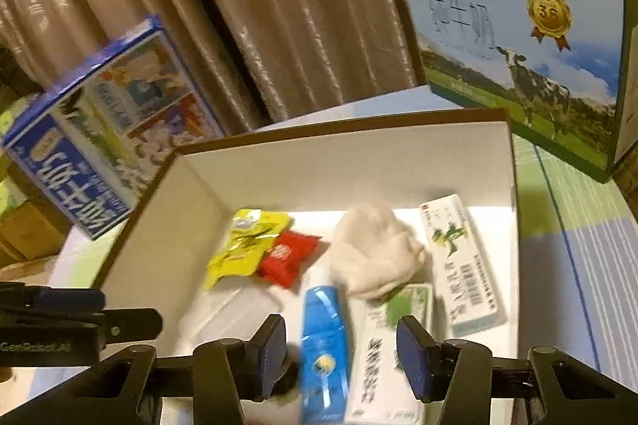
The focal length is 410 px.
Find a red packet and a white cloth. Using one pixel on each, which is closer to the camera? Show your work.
Red packet: pixel (280, 267), depth ≈ 38.2 cm
White cloth: pixel (373, 255), depth ≈ 31.9 cm
Comparison: 31.9 < 38.2
Answer: white cloth
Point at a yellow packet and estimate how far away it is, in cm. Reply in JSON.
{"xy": [256, 228], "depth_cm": 44.6}
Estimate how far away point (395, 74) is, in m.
1.415
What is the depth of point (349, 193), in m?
0.408
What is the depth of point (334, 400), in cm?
30.0
